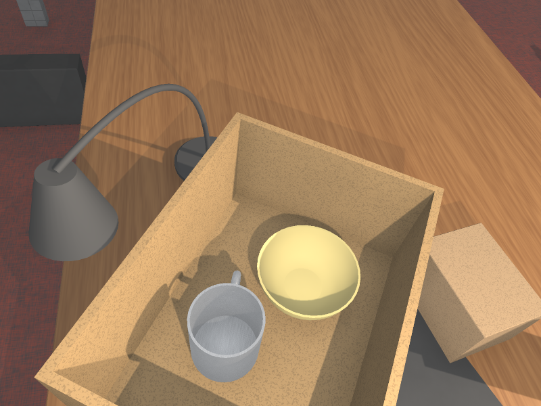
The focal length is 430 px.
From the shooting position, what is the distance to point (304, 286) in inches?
24.92

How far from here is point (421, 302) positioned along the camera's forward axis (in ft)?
2.045

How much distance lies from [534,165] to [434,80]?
0.296 meters

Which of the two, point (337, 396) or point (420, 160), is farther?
point (420, 160)

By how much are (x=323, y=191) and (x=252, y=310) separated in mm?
208

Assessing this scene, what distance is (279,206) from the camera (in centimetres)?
70.9

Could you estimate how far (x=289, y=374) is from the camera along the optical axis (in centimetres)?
55.8

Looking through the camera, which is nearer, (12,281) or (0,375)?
(0,375)

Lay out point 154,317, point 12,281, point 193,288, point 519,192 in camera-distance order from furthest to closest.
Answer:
point 12,281 → point 519,192 → point 193,288 → point 154,317

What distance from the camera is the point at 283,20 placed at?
1.099 meters

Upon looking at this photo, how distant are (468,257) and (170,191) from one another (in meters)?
0.472

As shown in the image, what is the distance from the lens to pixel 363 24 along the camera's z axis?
3.706ft

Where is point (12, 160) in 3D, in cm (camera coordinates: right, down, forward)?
(-91.5, -15.2, 151.8)

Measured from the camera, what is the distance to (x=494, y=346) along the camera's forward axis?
615mm

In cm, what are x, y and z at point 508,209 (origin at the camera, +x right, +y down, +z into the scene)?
(43.4, 1.2, 77.9)

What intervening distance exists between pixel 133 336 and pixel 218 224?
0.222 metres

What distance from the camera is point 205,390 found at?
535 millimetres
